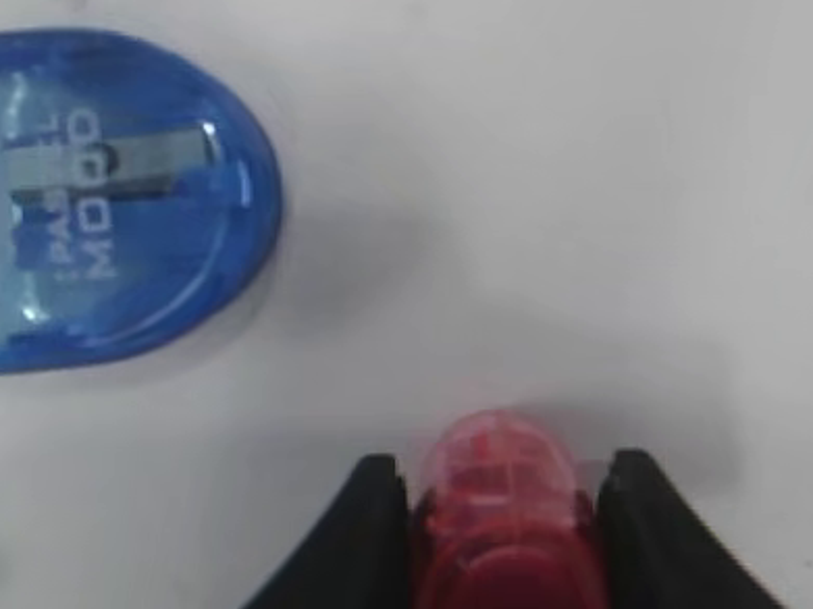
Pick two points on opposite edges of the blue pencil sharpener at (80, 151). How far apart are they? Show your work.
Real size ≈ 3.6 cm
Opposite edges: (69, 30), (100, 363)
Size in pixels = √((100 − 69)² + (363 − 30)²) = 334 px
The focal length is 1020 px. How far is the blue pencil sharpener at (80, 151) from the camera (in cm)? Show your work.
Depth = focal length × real size ÷ size in pixels = 1020 × 3.6 ÷ 334 = 11.0 cm
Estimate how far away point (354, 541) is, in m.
0.095
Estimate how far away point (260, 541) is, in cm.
13.1
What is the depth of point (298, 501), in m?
0.131
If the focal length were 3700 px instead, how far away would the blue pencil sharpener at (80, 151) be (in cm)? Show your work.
Depth = focal length × real size ÷ size in pixels = 3700 × 3.6 ÷ 334 = 39.9 cm
